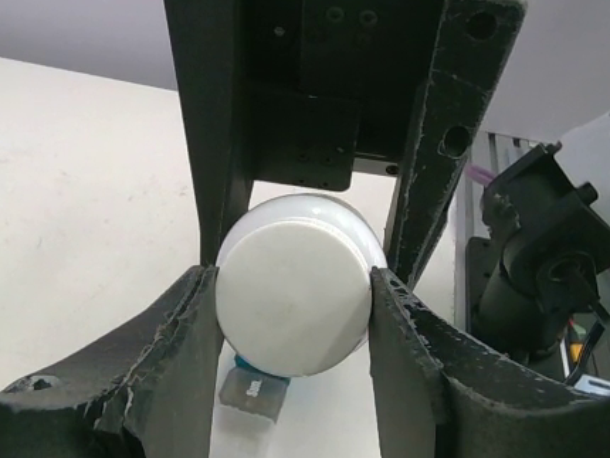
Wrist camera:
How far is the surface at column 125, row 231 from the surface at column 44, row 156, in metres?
About 0.144 m.

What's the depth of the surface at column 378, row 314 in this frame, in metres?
The surface at column 378, row 314 sits about 0.130 m away.

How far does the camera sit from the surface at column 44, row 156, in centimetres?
It's 54.5 cm away.

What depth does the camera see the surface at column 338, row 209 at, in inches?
I'd say 5.6 in.

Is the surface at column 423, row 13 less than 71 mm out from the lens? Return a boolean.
false

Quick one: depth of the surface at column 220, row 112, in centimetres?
I'd say 16.4 cm.

